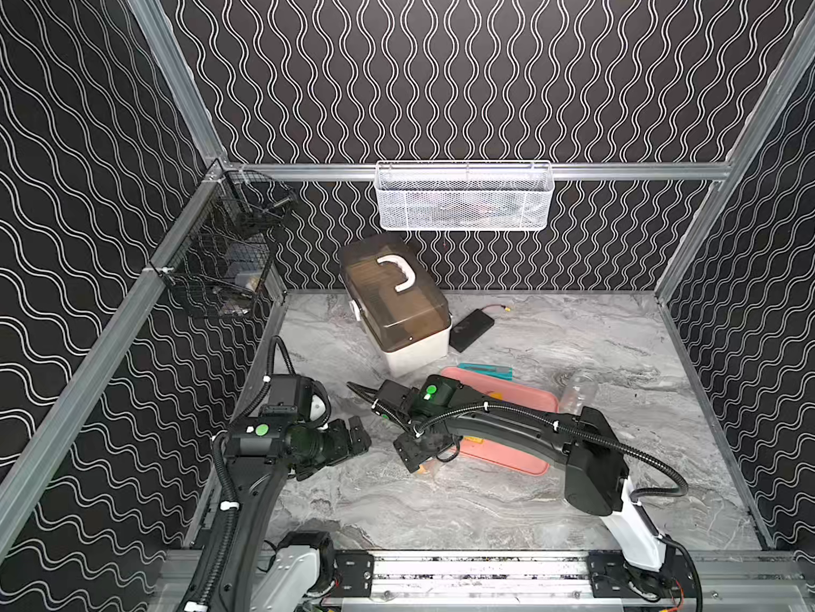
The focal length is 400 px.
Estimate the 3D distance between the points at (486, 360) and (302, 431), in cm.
60.5
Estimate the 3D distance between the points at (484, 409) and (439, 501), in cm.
39.5
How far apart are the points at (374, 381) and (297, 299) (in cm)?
39.1
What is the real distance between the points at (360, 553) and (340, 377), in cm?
42.0
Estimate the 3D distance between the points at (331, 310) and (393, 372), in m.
0.320
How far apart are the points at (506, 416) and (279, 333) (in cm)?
82.4
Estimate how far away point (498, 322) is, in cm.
115.7
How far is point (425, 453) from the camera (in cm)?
72.8
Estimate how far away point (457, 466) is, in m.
0.896
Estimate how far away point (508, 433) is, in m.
0.538
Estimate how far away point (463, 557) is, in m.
0.789
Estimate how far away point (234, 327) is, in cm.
102.5
